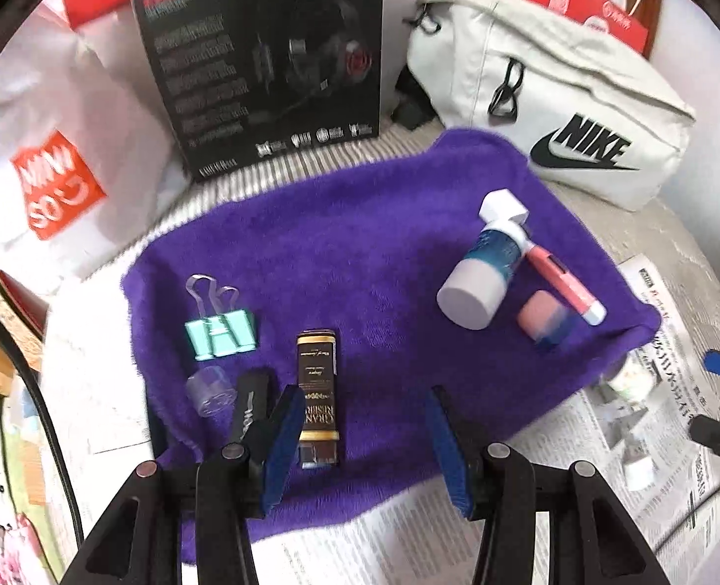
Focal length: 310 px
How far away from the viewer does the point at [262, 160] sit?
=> 11.6 inches
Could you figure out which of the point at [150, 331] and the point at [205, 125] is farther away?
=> The point at [205, 125]
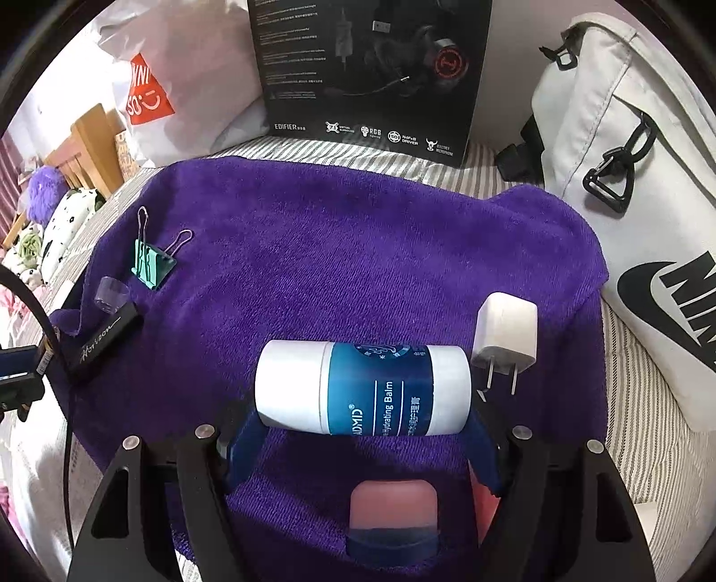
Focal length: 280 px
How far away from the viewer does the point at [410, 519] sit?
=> 3.0 inches
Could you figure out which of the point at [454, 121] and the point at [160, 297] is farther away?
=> The point at [454, 121]
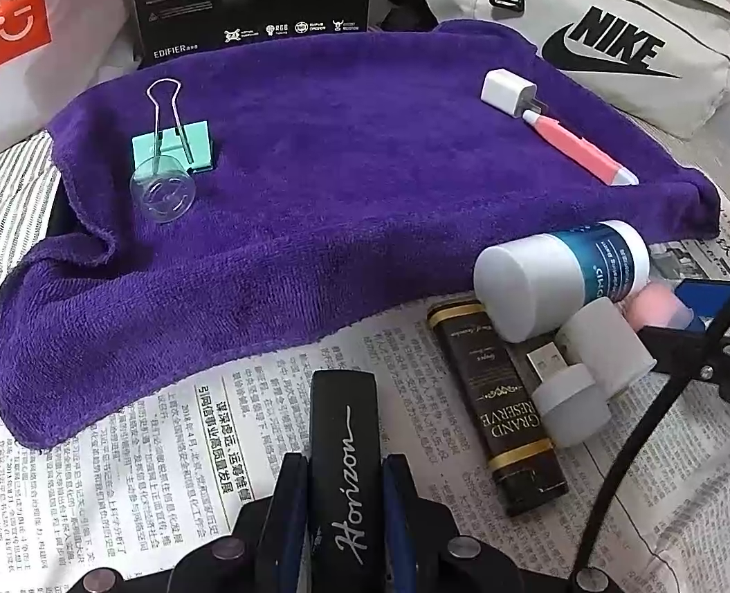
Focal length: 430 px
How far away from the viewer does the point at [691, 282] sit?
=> 6.7 inches
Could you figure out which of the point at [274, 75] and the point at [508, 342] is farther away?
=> The point at [274, 75]
